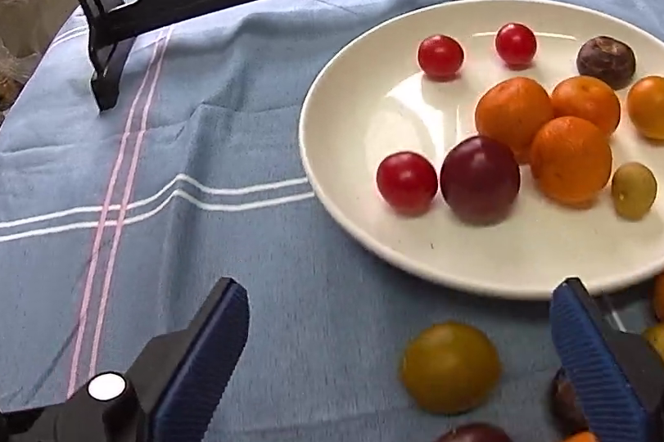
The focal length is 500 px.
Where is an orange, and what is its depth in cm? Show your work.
Pixel: (571, 157)
Opposite edges: (560, 202), (581, 119)
Size in pixels = √((581 - 560)² + (202 - 119)²) = 86 px
True size ≈ 4.3 cm
Distance = focal length · true size / size in pixels = 500 · 4.3 / 86 = 25.0 cm
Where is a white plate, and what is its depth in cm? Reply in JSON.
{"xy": [371, 105], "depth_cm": 32.5}
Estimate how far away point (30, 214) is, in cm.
28.6
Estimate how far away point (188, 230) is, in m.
0.263
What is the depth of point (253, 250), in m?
0.261
